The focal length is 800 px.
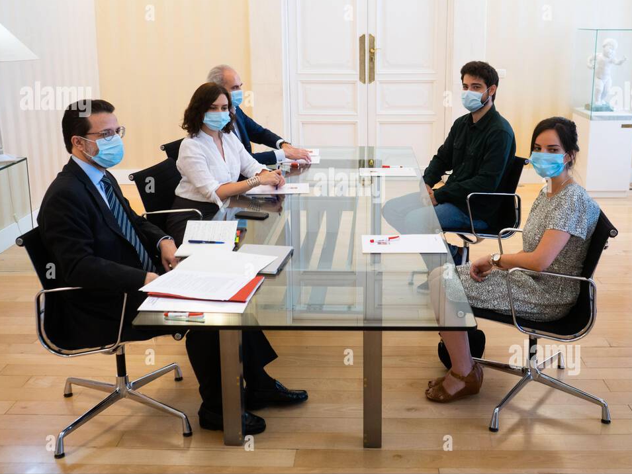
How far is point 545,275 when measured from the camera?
10.1 ft

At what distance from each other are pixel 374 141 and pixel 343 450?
184 inches

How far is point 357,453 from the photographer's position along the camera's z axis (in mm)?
2995

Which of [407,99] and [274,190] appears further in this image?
[407,99]

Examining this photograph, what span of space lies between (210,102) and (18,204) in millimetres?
2288

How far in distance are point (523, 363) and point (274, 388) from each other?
1.23m

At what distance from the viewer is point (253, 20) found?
275 inches

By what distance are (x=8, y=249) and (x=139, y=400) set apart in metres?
2.89

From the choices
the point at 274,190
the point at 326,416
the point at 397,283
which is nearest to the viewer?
the point at 397,283

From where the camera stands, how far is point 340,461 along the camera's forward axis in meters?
2.94

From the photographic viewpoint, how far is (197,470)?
9.57 ft

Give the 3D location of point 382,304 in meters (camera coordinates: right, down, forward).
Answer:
(0.21, 0.21, 2.49)

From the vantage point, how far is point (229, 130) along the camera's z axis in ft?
14.0

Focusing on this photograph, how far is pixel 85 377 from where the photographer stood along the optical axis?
12.2 ft

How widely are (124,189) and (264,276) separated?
501 cm

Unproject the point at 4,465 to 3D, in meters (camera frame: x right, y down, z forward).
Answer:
(-1.14, 0.83, 2.99)

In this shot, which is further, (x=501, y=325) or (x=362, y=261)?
(x=501, y=325)

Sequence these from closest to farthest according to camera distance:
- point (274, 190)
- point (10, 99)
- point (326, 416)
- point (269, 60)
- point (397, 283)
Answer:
point (397, 283)
point (326, 416)
point (274, 190)
point (10, 99)
point (269, 60)

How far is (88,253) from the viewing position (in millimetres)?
2863

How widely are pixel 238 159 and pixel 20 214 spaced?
7.09 ft

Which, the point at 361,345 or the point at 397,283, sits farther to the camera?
the point at 361,345

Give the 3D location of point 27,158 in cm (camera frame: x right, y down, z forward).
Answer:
(-214, -58, 601)

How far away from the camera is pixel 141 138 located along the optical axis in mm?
7574
